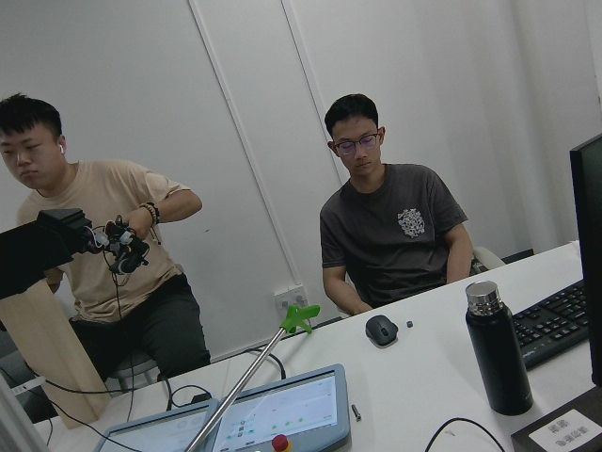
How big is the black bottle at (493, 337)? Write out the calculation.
Actual size: about 22.8 cm
Edge pixels: (479, 282), (514, 414)
Size in pixels = sqrt((514 - 479)^2 + (414 - 282)^2) = 137 px
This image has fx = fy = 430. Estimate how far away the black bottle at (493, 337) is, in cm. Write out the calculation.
Depth = focal length * actual size / size in pixels = 430 * 22.8 / 137 = 71.6 cm
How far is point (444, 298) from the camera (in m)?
1.126
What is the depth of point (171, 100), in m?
2.181
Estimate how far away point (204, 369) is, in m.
1.207
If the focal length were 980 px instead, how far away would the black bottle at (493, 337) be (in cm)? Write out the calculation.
Depth = focal length * actual size / size in pixels = 980 * 22.8 / 137 = 163.1 cm
